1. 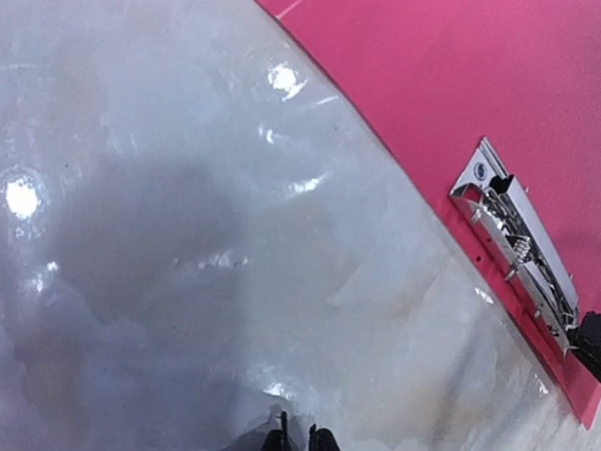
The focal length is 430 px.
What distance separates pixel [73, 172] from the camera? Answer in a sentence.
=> It's 76 mm away.
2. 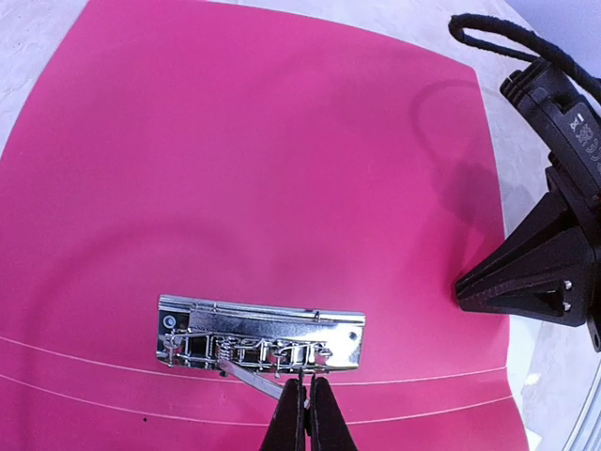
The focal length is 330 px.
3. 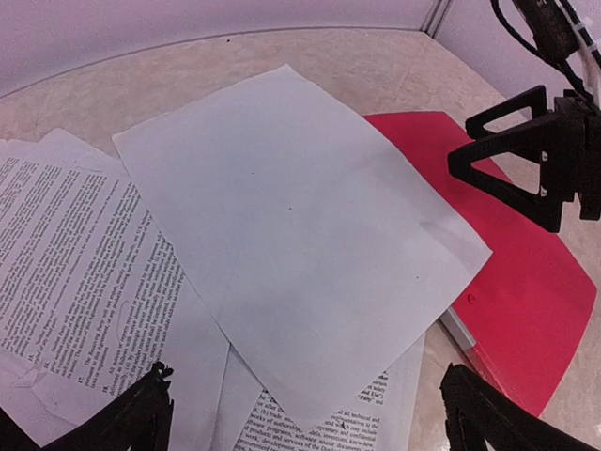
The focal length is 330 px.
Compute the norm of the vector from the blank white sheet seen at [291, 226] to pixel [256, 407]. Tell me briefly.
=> ~134 mm
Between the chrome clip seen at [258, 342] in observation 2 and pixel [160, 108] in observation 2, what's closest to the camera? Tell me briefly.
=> The chrome clip seen at [258, 342] in observation 2, it seems.
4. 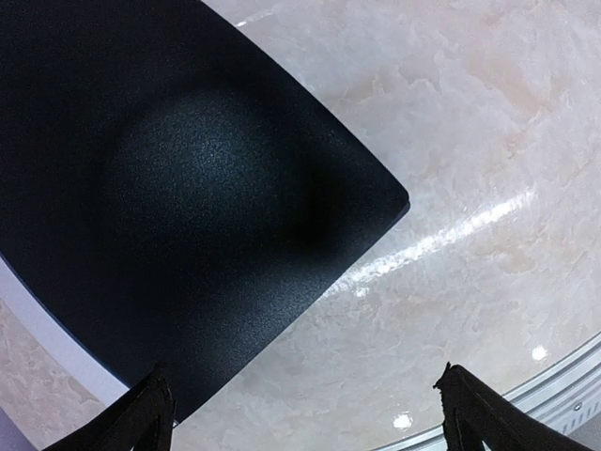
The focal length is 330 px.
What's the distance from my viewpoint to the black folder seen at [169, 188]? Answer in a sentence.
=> The black folder seen at [169, 188] sits about 161 mm away.
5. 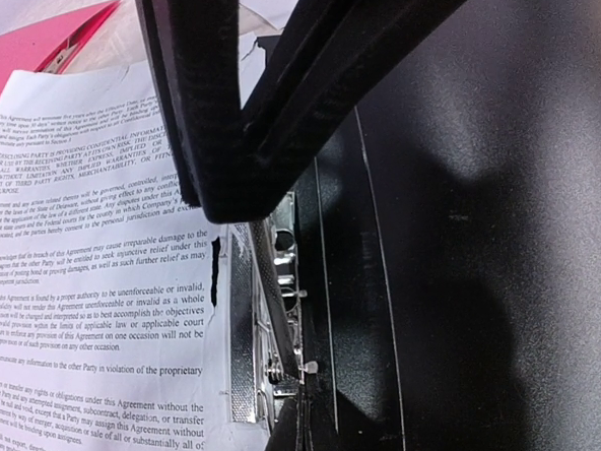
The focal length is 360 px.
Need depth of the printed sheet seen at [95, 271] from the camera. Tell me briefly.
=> Close to 136 mm.
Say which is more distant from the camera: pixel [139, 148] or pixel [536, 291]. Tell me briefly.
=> Pixel [139, 148], by depth.
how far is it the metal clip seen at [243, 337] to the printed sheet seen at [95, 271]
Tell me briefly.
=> Best guess: 76 mm.
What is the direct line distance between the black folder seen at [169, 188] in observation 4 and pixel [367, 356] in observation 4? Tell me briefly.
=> Roughly 151 mm in a straight line.
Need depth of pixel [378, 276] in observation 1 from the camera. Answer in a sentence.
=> It's 109 mm away.
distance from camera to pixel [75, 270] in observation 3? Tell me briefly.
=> About 195 mm from the camera.
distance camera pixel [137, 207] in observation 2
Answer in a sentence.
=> Pixel [137, 207] in observation 2 sits about 151 mm away.
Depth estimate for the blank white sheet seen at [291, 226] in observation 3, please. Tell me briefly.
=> Maybe 253 mm.
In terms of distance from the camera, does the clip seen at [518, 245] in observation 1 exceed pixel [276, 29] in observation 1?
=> Yes
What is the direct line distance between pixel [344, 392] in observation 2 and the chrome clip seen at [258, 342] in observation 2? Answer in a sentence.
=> They're about 54 mm apart.
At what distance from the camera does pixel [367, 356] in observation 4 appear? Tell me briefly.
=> About 192 mm from the camera.
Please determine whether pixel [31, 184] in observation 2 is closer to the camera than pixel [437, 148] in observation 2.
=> Yes
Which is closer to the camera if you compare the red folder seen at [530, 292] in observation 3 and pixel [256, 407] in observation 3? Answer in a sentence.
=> That's pixel [256, 407] in observation 3.
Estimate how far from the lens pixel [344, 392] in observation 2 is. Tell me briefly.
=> Maybe 152 mm.
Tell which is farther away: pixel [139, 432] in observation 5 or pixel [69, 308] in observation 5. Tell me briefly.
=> Pixel [69, 308] in observation 5, by depth.
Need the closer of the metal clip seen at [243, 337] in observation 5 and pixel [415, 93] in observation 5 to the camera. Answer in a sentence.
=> The closer one is the metal clip seen at [243, 337] in observation 5.
